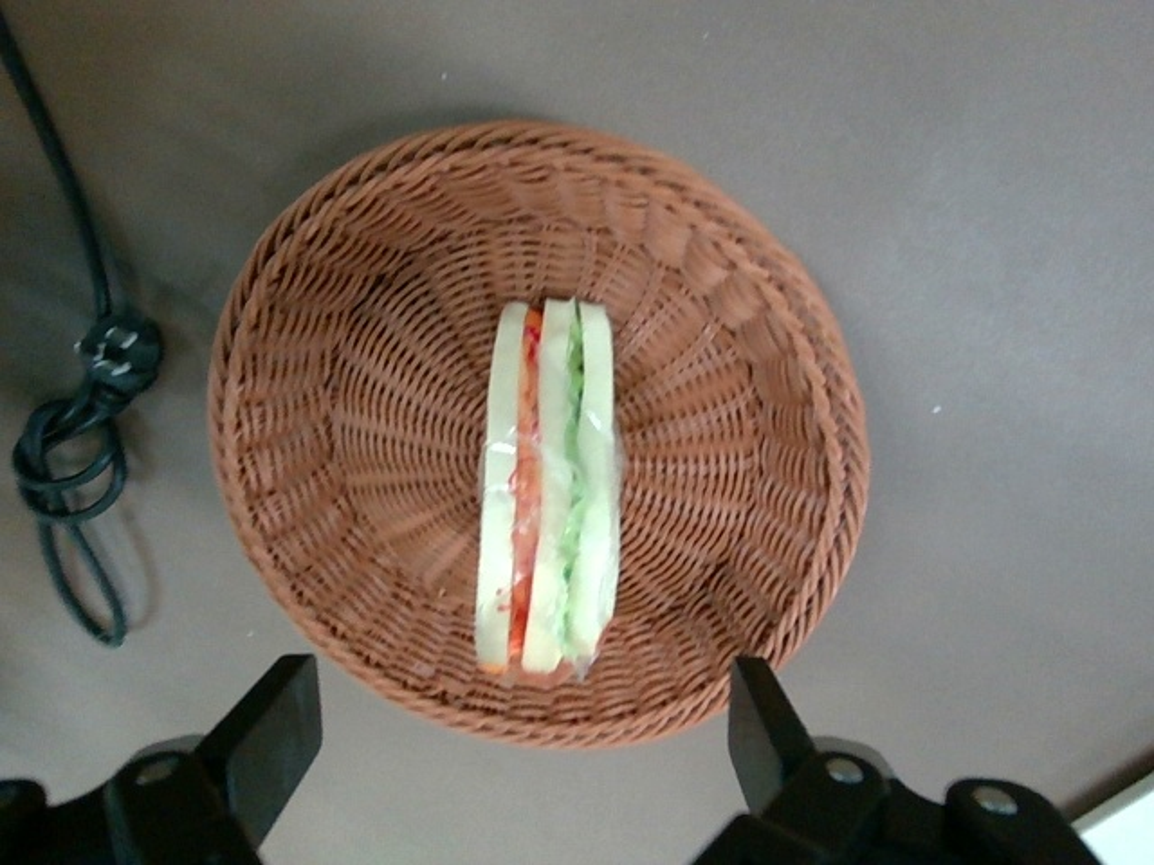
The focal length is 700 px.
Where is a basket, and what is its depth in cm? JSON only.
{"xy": [345, 361], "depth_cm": 34.5}
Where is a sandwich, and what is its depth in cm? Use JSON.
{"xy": [545, 514], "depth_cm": 26.1}
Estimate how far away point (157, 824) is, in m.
0.091
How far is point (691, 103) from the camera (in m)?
0.291
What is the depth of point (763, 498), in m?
0.328
